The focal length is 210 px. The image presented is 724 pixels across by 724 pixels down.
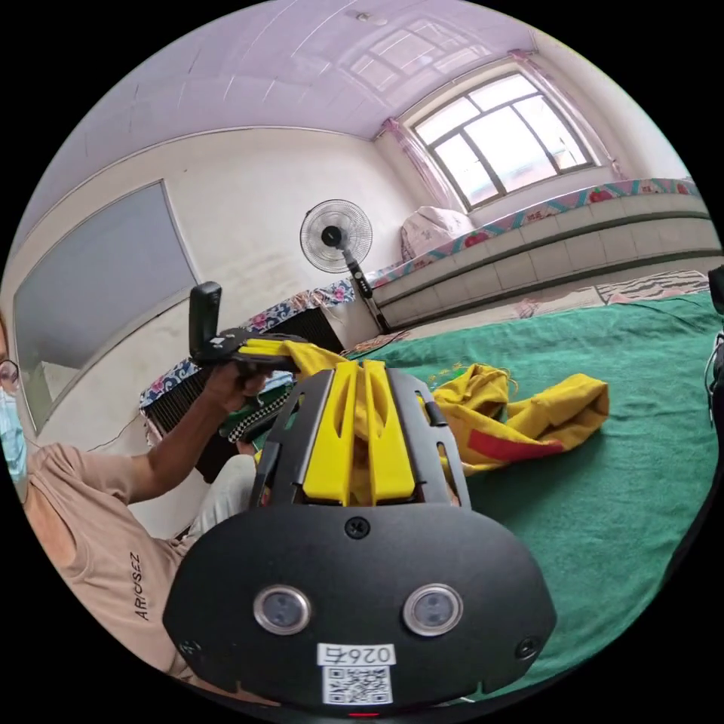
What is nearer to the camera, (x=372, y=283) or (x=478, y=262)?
(x=478, y=262)

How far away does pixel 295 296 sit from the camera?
208.1 centimetres

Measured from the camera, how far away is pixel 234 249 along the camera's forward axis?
1881 millimetres

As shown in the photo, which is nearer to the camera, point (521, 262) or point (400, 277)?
point (521, 262)

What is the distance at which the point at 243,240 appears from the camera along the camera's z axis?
193.6 cm

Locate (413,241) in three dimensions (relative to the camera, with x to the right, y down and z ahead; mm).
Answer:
(789, -2081, 3116)

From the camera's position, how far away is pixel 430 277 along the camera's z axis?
1976mm

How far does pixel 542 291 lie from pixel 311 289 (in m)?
2.347

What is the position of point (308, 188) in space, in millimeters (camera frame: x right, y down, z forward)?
(-848, -2623, 2394)

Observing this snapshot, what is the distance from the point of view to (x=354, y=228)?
1.682 m

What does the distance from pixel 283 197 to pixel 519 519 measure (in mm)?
3467

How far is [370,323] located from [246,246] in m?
1.785

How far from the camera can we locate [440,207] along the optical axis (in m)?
3.435

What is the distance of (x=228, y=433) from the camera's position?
1.172m

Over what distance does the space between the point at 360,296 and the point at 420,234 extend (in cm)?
161.8

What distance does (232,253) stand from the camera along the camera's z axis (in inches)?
73.64

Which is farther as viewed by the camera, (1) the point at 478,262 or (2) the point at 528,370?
(1) the point at 478,262

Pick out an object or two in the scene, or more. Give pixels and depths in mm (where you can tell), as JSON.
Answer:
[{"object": "standing fan", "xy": [335, 236], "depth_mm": 1691}, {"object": "hoodie", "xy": [529, 415]}]
